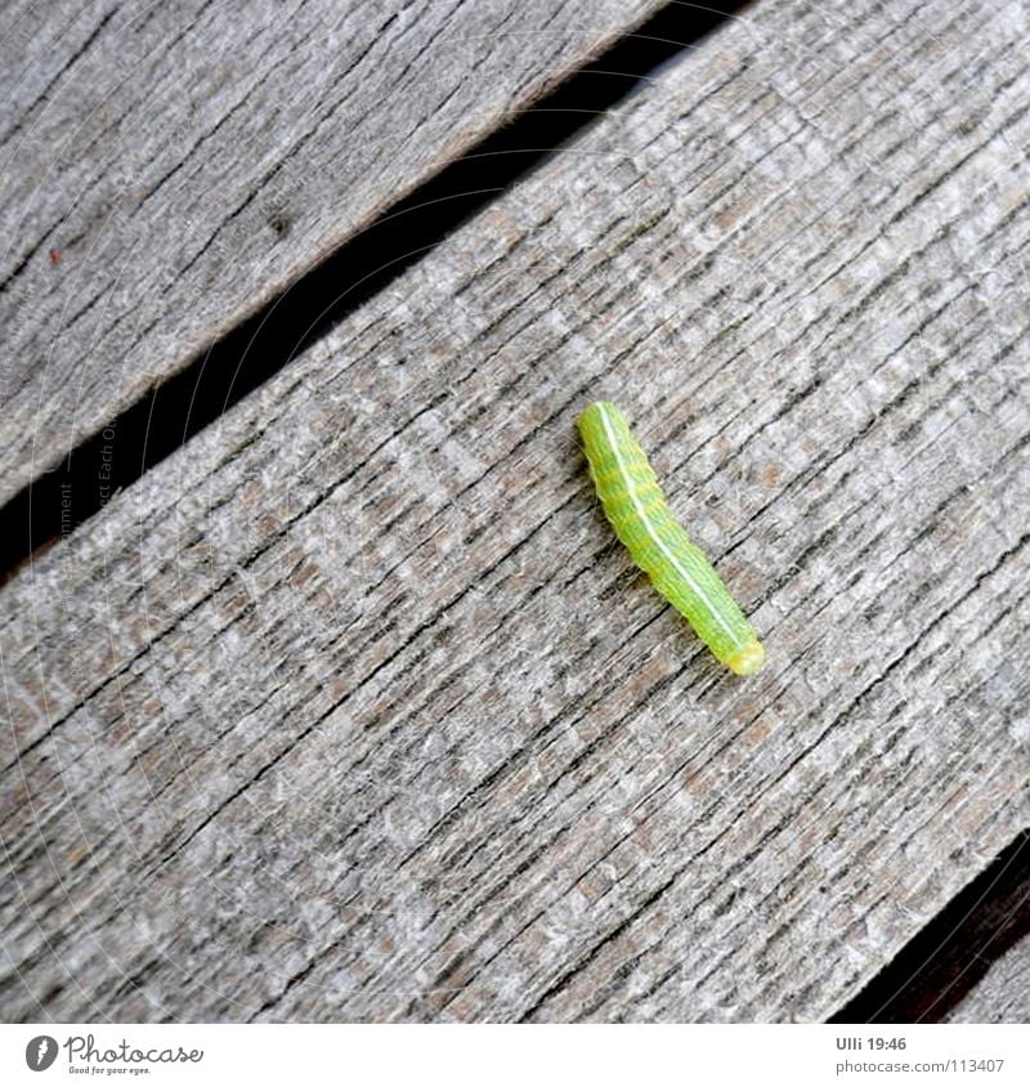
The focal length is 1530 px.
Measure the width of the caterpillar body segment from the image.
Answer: About 0.6cm
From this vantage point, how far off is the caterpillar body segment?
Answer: About 15.3cm
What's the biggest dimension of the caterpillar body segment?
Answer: About 3.1cm
